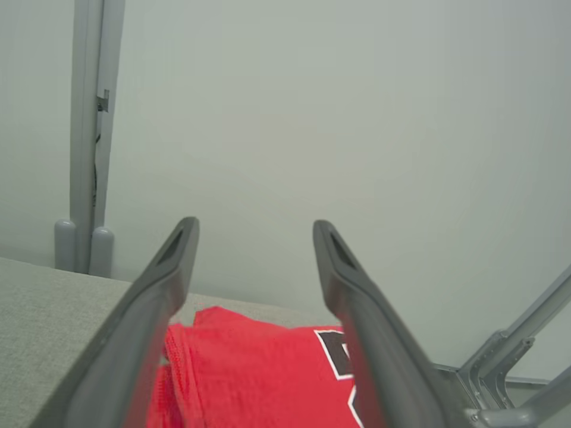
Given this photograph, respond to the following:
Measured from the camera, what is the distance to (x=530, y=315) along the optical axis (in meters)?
0.763

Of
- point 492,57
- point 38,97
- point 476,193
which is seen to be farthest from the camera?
point 476,193

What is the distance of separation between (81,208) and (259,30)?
0.447 metres

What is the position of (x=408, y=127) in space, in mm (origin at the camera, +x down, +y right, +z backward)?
(-155, 217, -535)

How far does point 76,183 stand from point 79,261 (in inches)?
6.73

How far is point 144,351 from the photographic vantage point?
6.1cm

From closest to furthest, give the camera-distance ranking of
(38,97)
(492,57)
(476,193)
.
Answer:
1. (38,97)
2. (492,57)
3. (476,193)

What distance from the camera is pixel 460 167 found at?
586 millimetres

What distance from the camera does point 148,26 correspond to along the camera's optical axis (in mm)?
402

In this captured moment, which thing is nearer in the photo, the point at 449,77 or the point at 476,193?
the point at 449,77

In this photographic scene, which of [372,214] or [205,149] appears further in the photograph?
[372,214]

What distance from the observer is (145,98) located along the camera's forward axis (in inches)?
17.58

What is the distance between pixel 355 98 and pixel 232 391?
463mm

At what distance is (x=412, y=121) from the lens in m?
0.530

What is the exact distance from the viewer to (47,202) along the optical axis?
0.498 meters

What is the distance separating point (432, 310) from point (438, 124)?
47.5 cm

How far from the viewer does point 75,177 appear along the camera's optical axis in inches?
19.24

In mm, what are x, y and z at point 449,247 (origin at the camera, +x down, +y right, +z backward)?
(74, 364, -679)

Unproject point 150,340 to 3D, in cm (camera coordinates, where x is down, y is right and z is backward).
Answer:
(2.9, -3.1, -6.4)

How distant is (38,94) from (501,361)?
113.3 cm

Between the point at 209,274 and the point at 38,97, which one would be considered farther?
the point at 209,274

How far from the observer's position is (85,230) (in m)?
0.536

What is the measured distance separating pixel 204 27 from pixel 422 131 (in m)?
0.406
